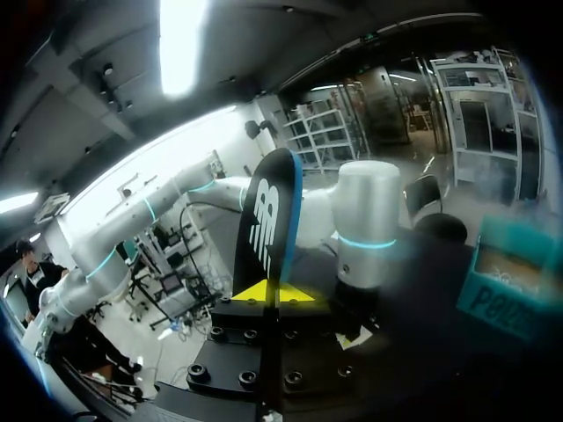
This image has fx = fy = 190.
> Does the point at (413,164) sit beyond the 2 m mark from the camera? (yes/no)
yes
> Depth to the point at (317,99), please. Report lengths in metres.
The depth is 4.43 m.
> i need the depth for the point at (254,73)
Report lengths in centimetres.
400 cm.
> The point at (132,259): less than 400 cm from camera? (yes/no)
yes
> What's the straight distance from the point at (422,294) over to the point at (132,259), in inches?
roughly 104 in
